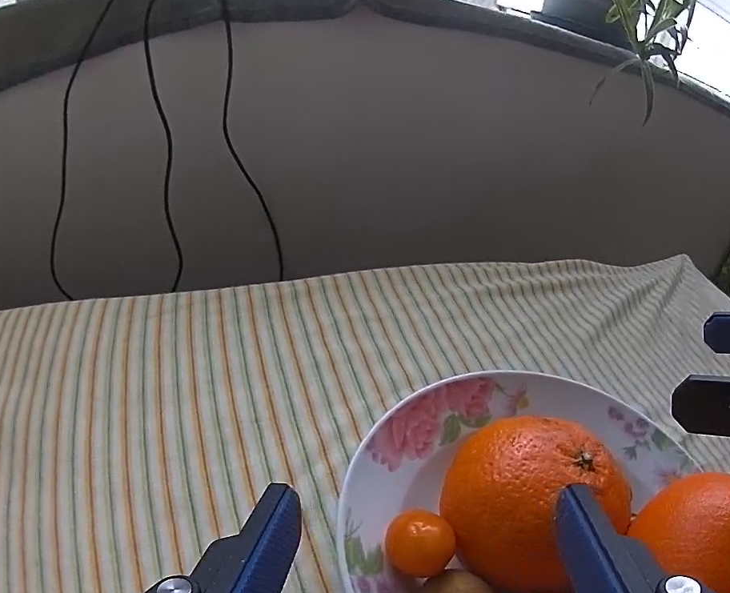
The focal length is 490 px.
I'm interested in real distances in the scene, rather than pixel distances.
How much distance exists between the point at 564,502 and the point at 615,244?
62.6cm

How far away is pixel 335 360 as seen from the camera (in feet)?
0.903

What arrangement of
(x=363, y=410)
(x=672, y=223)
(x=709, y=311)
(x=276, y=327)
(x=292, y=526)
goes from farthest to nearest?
(x=672, y=223)
(x=709, y=311)
(x=276, y=327)
(x=363, y=410)
(x=292, y=526)

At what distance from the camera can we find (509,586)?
143mm

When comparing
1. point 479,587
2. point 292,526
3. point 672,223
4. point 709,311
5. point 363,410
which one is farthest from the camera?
point 672,223

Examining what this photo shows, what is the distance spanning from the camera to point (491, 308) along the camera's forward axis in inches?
13.14

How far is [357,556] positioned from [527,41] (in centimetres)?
47.6

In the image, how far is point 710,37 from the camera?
1.241m

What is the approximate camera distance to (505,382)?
0.233 m

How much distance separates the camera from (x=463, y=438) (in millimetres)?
217

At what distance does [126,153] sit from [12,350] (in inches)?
8.01

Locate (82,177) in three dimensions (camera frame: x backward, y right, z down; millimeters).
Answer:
(-378, -251, -112)

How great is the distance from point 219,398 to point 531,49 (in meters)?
0.433

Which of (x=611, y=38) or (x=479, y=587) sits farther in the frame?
(x=611, y=38)

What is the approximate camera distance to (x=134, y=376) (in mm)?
245

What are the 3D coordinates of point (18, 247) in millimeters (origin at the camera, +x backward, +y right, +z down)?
(-388, -334, -59)

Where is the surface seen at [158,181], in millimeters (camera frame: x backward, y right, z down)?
(-406, -184, -106)

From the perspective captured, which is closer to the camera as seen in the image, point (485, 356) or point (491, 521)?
point (491, 521)

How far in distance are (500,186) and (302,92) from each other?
0.800 ft

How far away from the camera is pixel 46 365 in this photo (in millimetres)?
240

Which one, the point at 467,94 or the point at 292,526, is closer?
the point at 292,526

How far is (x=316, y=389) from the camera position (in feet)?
0.840

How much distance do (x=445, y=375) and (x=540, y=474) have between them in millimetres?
128
